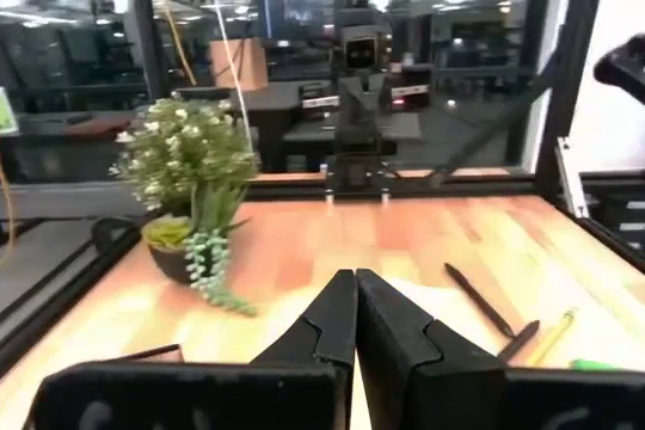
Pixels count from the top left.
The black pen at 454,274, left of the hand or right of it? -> right
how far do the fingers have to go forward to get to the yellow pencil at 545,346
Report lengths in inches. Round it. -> 8 inches
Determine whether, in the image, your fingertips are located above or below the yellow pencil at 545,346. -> above
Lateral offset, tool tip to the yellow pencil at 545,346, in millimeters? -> right 211 millimeters
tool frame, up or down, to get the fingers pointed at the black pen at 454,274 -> down
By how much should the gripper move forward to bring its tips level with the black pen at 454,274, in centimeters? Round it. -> 35 centimeters
